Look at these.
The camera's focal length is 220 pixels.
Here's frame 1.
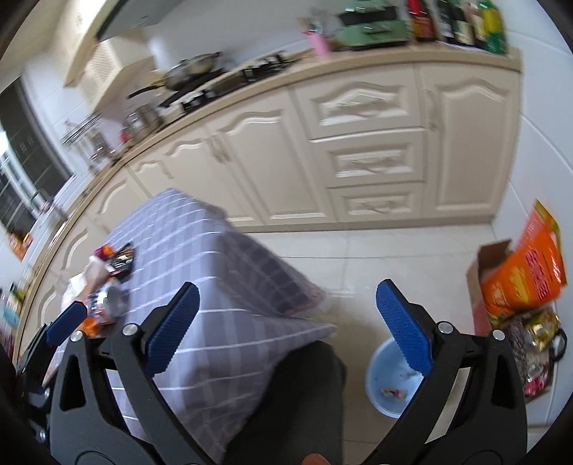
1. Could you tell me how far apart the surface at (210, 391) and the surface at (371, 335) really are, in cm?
Approximately 72.9 centimeters.
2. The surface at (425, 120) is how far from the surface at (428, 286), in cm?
Approximately 63.1 centimeters.
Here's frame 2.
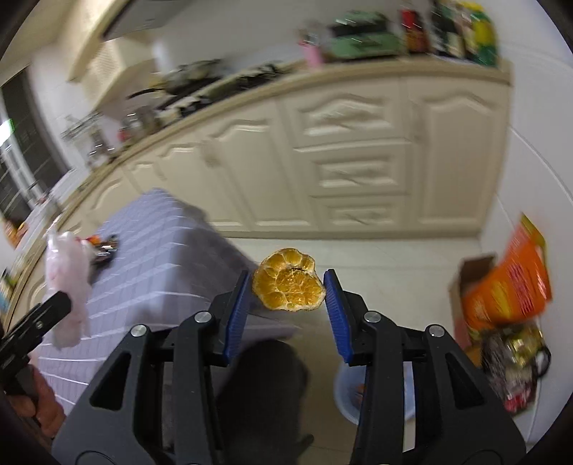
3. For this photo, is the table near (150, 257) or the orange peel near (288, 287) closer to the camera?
The orange peel.
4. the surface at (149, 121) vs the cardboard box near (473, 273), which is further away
The surface at (149, 121).
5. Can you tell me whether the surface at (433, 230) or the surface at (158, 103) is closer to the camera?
The surface at (433, 230).
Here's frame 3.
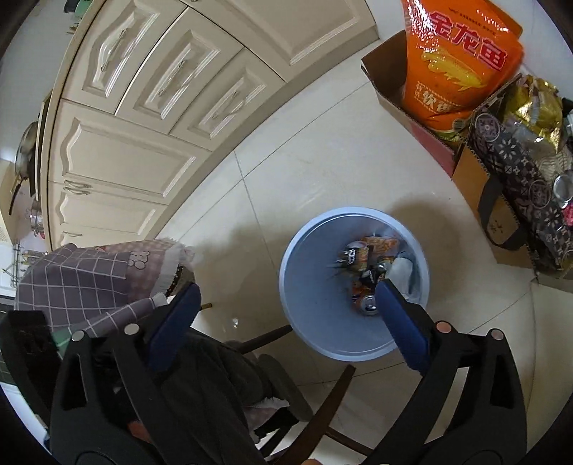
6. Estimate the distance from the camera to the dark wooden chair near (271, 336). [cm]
Approximately 54.3 centimeters.
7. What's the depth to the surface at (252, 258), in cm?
Approximately 76.7 centimeters.
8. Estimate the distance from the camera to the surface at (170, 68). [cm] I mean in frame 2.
Approximately 112.5 centimeters.
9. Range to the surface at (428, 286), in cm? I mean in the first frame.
Approximately 74.1 centimeters.
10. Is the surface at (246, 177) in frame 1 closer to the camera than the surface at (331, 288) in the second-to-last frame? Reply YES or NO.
NO.
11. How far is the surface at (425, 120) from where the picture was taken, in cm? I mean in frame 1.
Approximately 55.0 centimeters.
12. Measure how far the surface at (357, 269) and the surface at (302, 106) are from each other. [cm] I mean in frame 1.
Approximately 70.2 centimeters.
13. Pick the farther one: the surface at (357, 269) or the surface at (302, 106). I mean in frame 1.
The surface at (357, 269).
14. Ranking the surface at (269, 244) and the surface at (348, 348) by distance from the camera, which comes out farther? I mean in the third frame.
The surface at (269, 244).
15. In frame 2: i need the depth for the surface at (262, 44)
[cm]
Approximately 93.4 centimeters.
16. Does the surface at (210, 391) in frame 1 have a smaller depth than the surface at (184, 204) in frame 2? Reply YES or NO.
YES.
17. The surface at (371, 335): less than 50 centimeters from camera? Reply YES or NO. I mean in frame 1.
NO.
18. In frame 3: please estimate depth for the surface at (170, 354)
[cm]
Approximately 7.1 centimeters.
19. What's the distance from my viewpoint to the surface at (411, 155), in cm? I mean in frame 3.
Approximately 51.2 centimeters.
